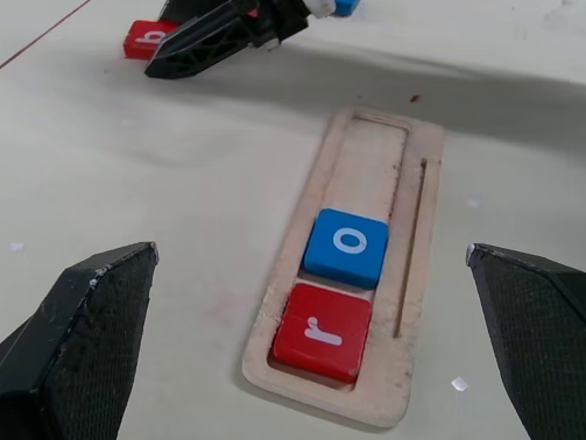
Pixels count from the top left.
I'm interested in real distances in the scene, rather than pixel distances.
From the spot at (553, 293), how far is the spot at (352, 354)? 9.7 centimeters.
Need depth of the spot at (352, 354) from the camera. 16.3 centimeters.
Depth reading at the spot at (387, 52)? 31.7 centimeters.
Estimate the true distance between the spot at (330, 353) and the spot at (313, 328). 1.1 centimeters.
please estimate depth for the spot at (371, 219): 20.4 centimeters.
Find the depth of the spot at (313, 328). 16.8 centimeters.
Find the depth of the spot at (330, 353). 16.2 centimeters.
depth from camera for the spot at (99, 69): 28.0 centimeters.
